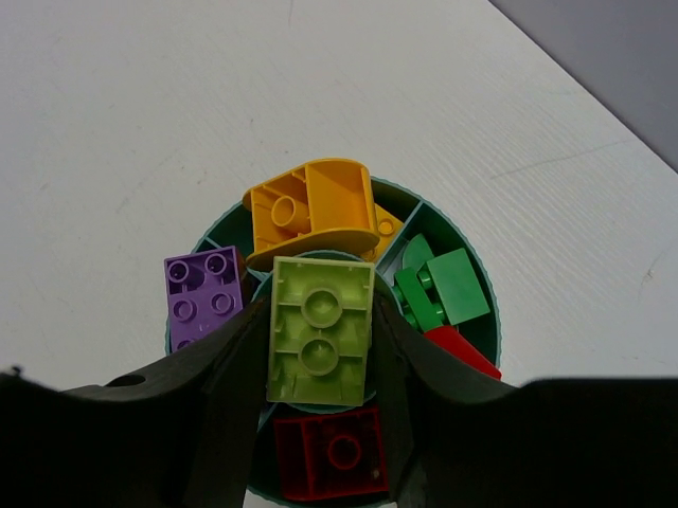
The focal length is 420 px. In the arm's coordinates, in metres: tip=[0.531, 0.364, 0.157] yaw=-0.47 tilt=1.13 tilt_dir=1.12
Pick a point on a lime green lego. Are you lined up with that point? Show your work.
Lime green lego: pixel (321, 312)
Going straight down, the gripper lands at: (321, 306)
Offset right in the image ~ 0.000 m
Offset up in the image ~ -0.003 m
Image right, in the arm's axes = (cos(yaw), sin(yaw)) = (cos(-0.47), sin(-0.47)) = (0.892, -0.453)
Image up, in the arm's axes = (-sin(yaw), cos(yaw)) = (0.453, 0.892)
Move = offset right * image right + offset up * image up = 0.000 * (0.892, -0.453) + (-0.003) * (0.453, 0.892) = (-0.001, -0.003) m
Goal = tip + move = (0.531, 0.364) + (-0.001, -0.003) = (0.530, 0.361) m
Length of the move = sqrt((-0.001)**2 + (-0.003)**2) = 0.003 m
Lined up (within 0.02 m)? 0.003 < 0.02, so yes
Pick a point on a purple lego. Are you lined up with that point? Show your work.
Purple lego: pixel (203, 279)
Going straight down, the gripper lands at: (321, 306)
Offset right in the image ~ -0.052 m
Offset up in the image ~ 0.014 m
Image right, in the arm's axes = (cos(yaw), sin(yaw)) = (cos(-0.47), sin(-0.47)) = (0.892, -0.453)
Image up, in the arm's axes = (-sin(yaw), cos(yaw)) = (0.453, 0.892)
Move = offset right * image right + offset up * image up = -0.052 * (0.892, -0.453) + 0.014 * (0.453, 0.892) = (-0.040, 0.036) m
Goal = tip + move = (0.531, 0.364) + (-0.040, 0.036) = (0.491, 0.400) m
Length of the move = sqrt((-0.040)**2 + 0.036**2) = 0.054 m
Lined up (within 0.02 m)? 0.054 >= 0.02, so no
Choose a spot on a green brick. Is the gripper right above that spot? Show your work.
Green brick: pixel (410, 293)
Going straight down, the gripper lands at: (321, 306)
Offset right in the image ~ 0.037 m
Offset up in the image ~ 0.012 m
Image right, in the arm's axes = (cos(yaw), sin(yaw)) = (cos(-0.47), sin(-0.47)) = (0.892, -0.453)
Image up, in the arm's axes = (-sin(yaw), cos(yaw)) = (0.453, 0.892)
Move = offset right * image right + offset up * image up = 0.037 * (0.892, -0.453) + 0.012 * (0.453, 0.892) = (0.038, -0.006) m
Goal = tip + move = (0.531, 0.364) + (0.038, -0.006) = (0.569, 0.358) m
Length of the move = sqrt(0.038**2 + (-0.006)**2) = 0.038 m
Lined up (within 0.02 m)? 0.038 >= 0.02, so no
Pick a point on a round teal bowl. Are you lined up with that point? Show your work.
Round teal bowl: pixel (420, 217)
Going straight down, the gripper lands at: (321, 306)
Offset right in the image ~ 0.044 m
Offset up in the image ~ 0.049 m
Image right, in the arm's axes = (cos(yaw), sin(yaw)) = (cos(-0.47), sin(-0.47)) = (0.892, -0.453)
Image up, in the arm's axes = (-sin(yaw), cos(yaw)) = (0.453, 0.892)
Move = offset right * image right + offset up * image up = 0.044 * (0.892, -0.453) + 0.049 * (0.453, 0.892) = (0.061, 0.024) m
Goal = tip + move = (0.531, 0.364) + (0.061, 0.024) = (0.592, 0.388) m
Length of the move = sqrt(0.061**2 + 0.024**2) = 0.066 m
Lined up (within 0.02 m)? 0.066 >= 0.02, so no
